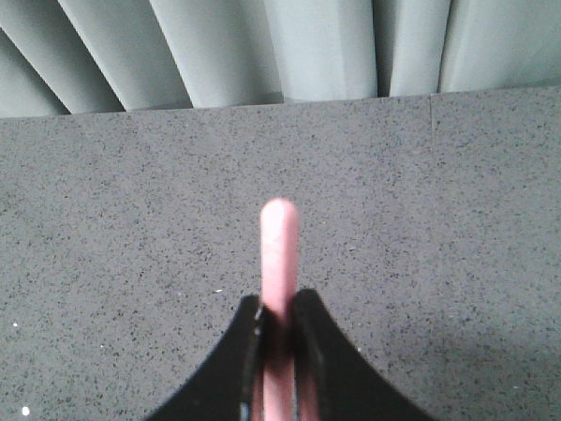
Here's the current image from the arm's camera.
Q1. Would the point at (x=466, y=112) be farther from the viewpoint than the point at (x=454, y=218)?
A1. yes

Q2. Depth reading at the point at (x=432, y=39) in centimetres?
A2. 37.1 centimeters

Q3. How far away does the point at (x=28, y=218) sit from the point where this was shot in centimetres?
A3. 42.4 centimeters

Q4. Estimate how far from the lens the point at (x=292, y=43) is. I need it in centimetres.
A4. 40.7 centimeters

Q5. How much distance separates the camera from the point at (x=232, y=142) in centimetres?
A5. 42.8 centimeters

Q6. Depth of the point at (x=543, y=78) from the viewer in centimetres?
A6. 41.5 centimeters

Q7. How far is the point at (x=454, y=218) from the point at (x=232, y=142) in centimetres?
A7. 20.6 centimeters

